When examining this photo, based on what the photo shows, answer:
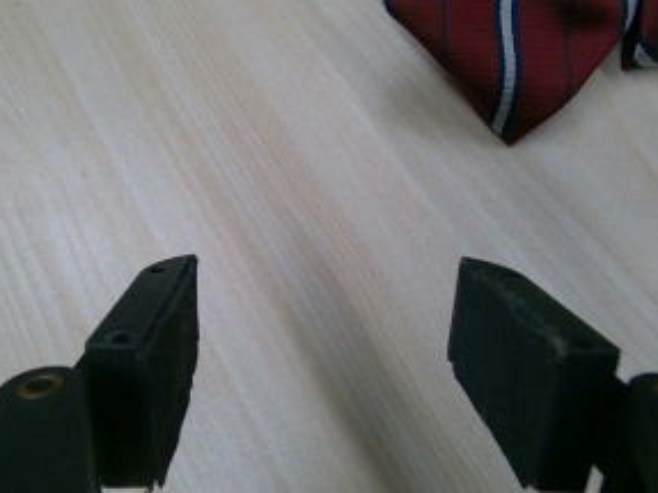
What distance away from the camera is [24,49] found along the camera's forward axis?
183mm

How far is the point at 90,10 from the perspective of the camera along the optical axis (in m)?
0.186

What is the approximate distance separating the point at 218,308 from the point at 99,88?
0.312ft

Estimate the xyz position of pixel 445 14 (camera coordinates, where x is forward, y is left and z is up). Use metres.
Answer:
(0.146, -0.033, 0.066)

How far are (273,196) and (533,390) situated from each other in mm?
109

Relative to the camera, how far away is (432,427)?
150mm

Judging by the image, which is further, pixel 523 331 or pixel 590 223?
pixel 590 223

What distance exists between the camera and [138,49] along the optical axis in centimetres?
18.1

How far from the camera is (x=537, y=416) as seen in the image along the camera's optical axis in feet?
0.251

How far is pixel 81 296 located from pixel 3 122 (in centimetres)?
7.7

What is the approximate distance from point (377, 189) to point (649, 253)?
83mm

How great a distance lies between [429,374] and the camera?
0.504 feet

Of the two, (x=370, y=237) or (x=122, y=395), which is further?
(x=370, y=237)

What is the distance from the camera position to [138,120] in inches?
6.88

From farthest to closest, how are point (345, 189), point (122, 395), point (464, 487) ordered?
point (345, 189), point (464, 487), point (122, 395)

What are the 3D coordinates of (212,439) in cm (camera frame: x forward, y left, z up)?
(15.1, 3.6, -6.0)

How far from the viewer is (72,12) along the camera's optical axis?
0.609ft

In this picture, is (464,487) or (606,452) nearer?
(606,452)

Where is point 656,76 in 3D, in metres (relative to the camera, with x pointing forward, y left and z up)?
(0.171, -0.104, 0.054)

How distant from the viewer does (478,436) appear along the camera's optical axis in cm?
14.9

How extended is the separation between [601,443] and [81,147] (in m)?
0.175

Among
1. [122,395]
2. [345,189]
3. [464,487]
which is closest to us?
[122,395]

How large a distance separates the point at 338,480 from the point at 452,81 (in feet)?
0.438
